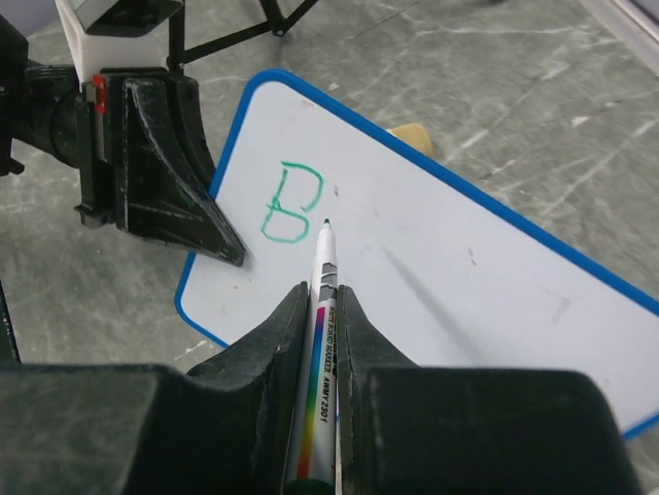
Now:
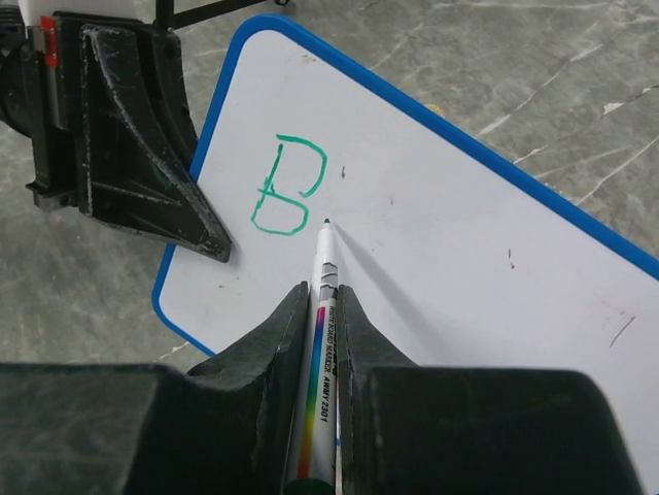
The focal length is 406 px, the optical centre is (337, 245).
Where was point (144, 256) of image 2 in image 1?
[159, 266]
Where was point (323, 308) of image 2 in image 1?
moved
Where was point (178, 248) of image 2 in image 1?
[199, 255]
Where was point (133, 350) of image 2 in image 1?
[150, 352]
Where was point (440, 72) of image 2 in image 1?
[424, 93]
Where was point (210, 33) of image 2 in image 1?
[215, 62]
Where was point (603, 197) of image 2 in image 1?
[574, 202]
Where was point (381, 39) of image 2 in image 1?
[370, 65]
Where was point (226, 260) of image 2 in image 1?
[240, 265]
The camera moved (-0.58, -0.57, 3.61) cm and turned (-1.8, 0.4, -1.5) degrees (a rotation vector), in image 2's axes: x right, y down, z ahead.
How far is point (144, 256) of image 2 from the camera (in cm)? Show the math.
Match in image 1: (159, 266)
Lens distortion: small
Without the rotation = (159, 266) rotated by (1.8, -0.4, 1.5) degrees = (155, 249)
Parallax in x = 155 - 144 = 11 px
Pixels from centre = 155 - 337 = -182 px
Depth = (focal length · move right - pixels from centre · move ahead) / parallax = (406 · (-0.58) - (-182) · 3.61) / 11 = (-235.48 - (-657.02)) / 11 = 421.54 / 11 = 38.3 cm
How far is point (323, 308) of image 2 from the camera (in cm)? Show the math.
Match in image 1: it moved, so can't triangulate
Estimated depth ≈ 13.1 cm
